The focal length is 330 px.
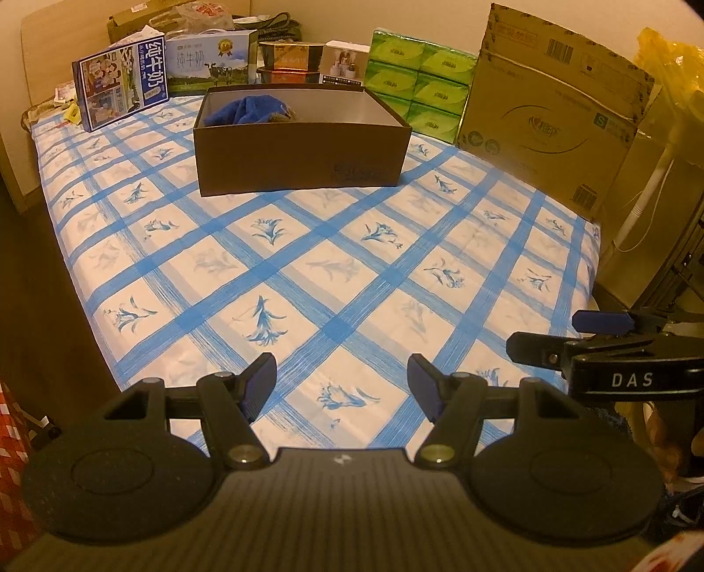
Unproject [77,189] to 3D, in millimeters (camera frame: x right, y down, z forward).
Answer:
(-514, -173, 465)

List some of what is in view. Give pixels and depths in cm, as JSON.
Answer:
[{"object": "box stand milk cartons", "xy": [121, 83], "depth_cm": 64.1}, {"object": "large cardboard carton", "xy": [555, 114], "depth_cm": 54.2}, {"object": "dark brown box", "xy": [304, 145], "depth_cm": 46.3}, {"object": "crumpled blue cloth", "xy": [247, 110], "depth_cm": 54.1}, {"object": "bed", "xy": [308, 273], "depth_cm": 40.3}]

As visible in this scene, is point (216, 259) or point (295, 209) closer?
point (216, 259)

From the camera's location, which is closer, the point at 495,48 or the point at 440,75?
the point at 495,48

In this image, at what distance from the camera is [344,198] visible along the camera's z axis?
20.62 inches

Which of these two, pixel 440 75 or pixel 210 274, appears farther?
pixel 440 75

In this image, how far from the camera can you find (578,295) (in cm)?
43.9

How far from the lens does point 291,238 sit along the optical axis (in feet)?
1.45

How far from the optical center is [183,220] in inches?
17.27

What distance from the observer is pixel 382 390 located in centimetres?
31.1

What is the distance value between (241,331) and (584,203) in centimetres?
76.4

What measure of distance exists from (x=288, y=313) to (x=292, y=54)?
0.80m

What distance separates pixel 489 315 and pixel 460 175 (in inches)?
14.67

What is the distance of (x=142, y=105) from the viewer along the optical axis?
744 mm

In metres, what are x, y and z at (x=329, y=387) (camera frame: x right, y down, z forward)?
(-0.013, 0.105, 0.305)

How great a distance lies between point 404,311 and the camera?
1.251 ft

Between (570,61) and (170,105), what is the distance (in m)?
1.04

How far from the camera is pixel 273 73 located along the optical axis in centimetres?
81.8
